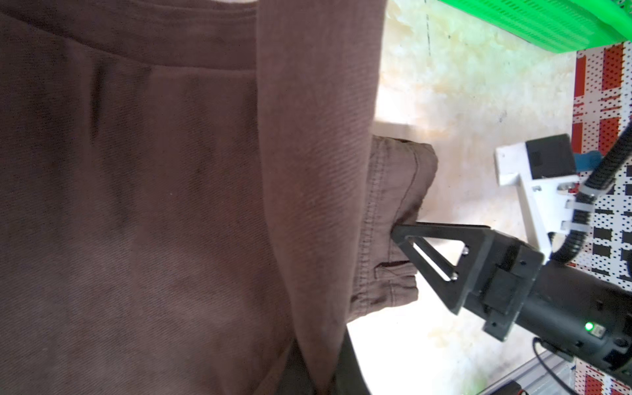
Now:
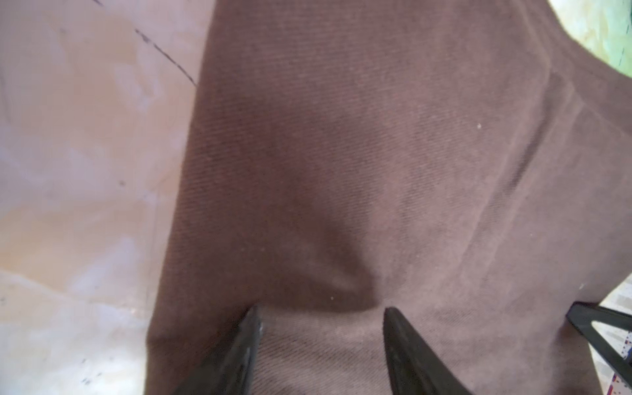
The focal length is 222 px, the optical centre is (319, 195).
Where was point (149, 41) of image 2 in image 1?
out of view
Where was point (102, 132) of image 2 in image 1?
out of view
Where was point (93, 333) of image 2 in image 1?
out of view
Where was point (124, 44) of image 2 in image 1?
out of view
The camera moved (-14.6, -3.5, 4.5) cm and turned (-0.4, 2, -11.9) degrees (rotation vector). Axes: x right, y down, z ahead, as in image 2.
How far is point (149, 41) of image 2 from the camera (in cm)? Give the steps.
In image 1: out of view, so can't triangulate
Depth ≈ 7.5 cm
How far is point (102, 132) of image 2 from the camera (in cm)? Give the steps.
In image 1: out of view, so can't triangulate
Depth ≈ 7.4 cm
